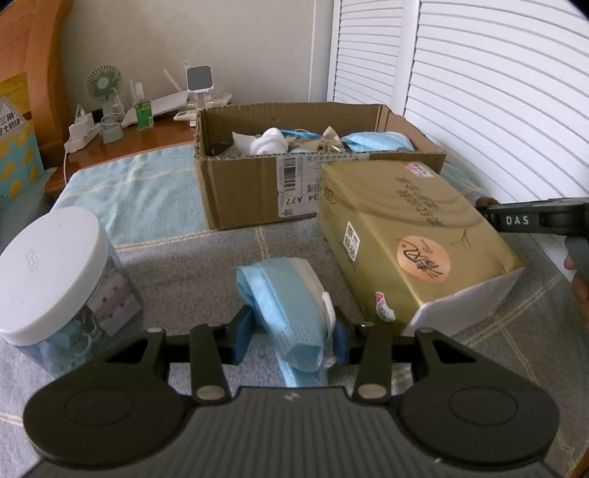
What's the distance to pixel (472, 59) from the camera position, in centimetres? roughly 25.5cm
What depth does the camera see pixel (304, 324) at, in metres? roughly 0.120m
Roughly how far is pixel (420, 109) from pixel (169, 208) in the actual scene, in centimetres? roughly 43.3cm
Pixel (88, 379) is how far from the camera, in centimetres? roughly 5.3cm
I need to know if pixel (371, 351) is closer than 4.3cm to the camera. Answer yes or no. no
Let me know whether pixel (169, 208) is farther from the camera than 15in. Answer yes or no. no
